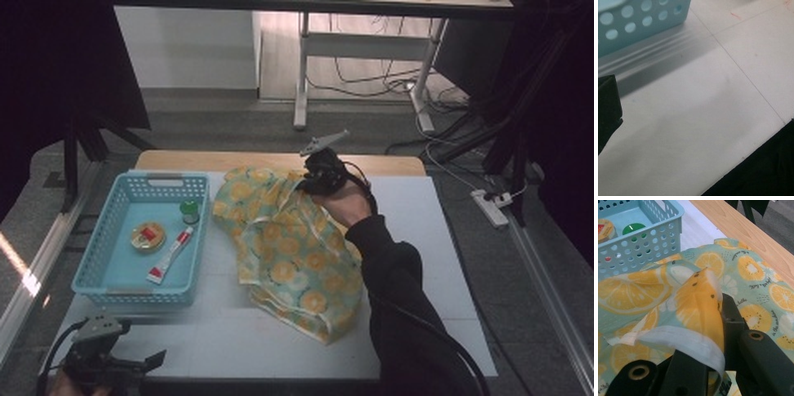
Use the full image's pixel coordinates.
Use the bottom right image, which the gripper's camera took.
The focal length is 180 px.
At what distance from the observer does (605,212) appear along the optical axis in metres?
0.388

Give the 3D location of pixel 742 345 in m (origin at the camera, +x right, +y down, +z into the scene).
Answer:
(0.018, 0.019, 0.069)

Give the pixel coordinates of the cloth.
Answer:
(697, 301)

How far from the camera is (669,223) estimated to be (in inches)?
10.32

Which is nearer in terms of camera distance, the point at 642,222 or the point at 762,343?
the point at 762,343

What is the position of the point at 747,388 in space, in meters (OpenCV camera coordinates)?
(0.020, 0.035, 0.068)

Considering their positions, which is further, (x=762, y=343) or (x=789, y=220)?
(x=789, y=220)

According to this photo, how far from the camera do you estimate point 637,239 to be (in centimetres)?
25.3

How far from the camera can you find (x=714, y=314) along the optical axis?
0.082 m

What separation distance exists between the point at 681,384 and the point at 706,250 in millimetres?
247

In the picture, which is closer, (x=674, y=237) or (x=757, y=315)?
(x=757, y=315)

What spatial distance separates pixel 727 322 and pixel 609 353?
19.6 cm

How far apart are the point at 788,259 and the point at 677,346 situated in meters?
0.359

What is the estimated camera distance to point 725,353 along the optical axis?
7.8 cm

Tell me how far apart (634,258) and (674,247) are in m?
0.072

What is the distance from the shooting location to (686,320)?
3.08 inches

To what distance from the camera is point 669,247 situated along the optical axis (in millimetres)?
299

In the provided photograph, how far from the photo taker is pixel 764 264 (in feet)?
0.937
